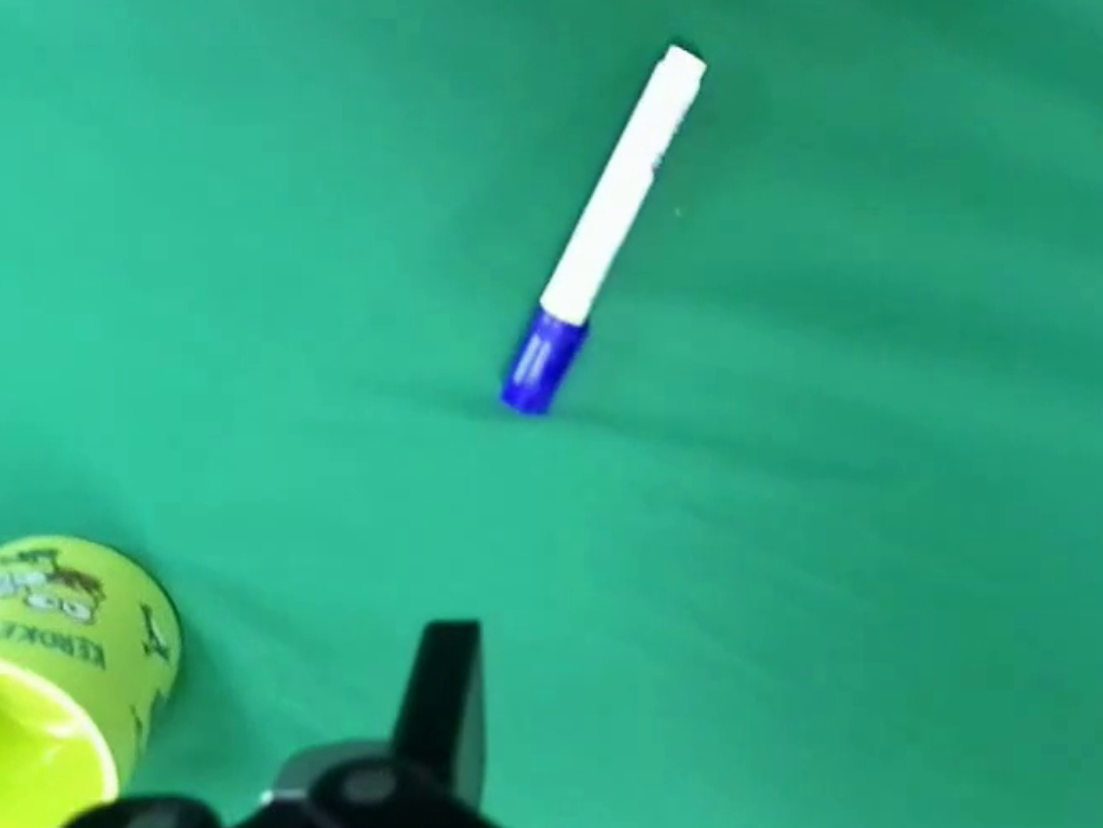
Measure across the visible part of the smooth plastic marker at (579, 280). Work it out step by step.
Actual size ≈ 13.2 cm
Edges: (520, 410), (685, 51)
Size in the image = √((685 − 520)² + (410 − 51)²) = 395 px
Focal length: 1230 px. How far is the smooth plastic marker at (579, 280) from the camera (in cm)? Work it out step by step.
Distance = focal length × actual size ÷ size in the image = 1230 × 13.2 ÷ 395 = 41.1 cm
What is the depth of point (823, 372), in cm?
45.4
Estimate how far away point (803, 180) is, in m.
0.428
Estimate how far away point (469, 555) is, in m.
0.469
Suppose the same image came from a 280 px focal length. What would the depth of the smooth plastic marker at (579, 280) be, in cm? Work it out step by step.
Distance = focal length × actual size ÷ size in the image = 280 × 13.2 ÷ 395 = 9.4 cm
